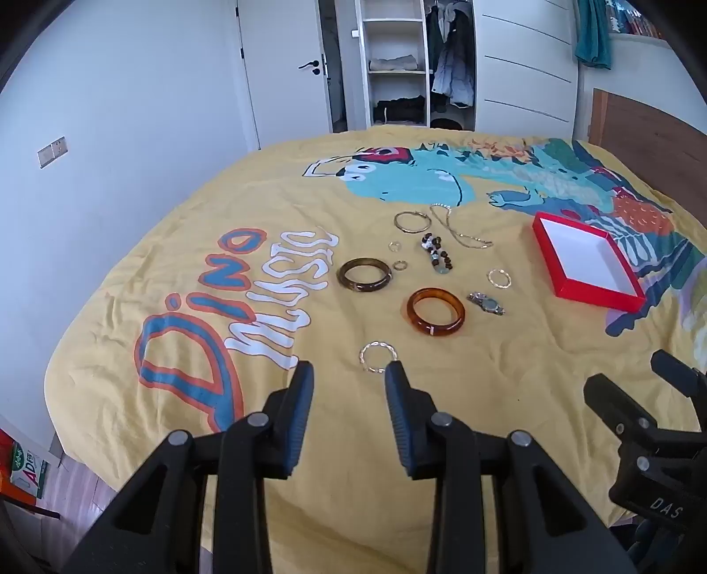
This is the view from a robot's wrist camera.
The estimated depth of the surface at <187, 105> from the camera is 1277 millimeters.
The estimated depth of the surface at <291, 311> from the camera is 341 millimeters.
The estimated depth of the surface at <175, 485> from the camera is 46 millimeters.
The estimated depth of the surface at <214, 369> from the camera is 281 millimeters.
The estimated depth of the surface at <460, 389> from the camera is 252 millimeters.
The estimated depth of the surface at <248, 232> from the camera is 505 millimeters.
